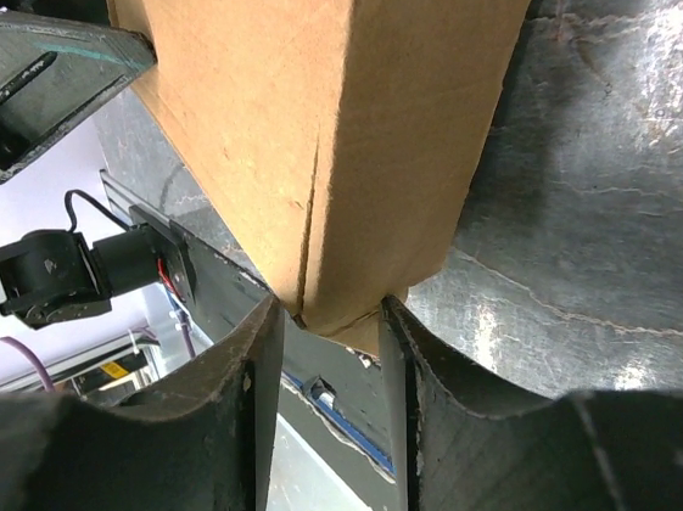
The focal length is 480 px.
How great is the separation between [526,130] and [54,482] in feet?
0.398

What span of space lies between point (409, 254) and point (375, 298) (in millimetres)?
16

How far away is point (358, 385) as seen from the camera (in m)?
0.250

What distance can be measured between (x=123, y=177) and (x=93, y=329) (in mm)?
348

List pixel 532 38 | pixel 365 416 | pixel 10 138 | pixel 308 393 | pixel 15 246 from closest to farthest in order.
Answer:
1. pixel 532 38
2. pixel 10 138
3. pixel 365 416
4. pixel 308 393
5. pixel 15 246

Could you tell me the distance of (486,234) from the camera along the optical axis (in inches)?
5.70

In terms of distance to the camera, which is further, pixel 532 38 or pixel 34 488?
pixel 532 38

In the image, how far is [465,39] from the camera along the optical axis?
0.331 ft

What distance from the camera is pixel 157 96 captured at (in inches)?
7.70

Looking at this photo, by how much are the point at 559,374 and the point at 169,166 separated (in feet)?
1.170

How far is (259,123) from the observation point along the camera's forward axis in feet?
0.409

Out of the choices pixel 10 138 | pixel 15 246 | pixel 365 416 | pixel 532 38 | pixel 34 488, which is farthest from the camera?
pixel 15 246

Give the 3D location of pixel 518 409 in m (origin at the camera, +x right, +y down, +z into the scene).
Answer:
(0.024, 0.020, 0.064)

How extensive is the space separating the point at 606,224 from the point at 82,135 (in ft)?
2.572

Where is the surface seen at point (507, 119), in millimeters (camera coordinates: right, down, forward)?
(44, -36, 125)

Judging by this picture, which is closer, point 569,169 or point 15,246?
point 569,169

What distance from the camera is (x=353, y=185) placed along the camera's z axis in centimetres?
10.8

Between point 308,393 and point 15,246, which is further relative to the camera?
point 15,246

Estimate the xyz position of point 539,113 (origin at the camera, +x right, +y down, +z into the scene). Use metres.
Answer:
(0.049, -0.035, 0.117)

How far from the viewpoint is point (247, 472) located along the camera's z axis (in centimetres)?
8.7

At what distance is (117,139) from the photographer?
1.770 ft

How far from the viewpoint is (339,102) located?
0.095 metres

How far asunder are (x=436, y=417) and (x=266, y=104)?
0.086 meters
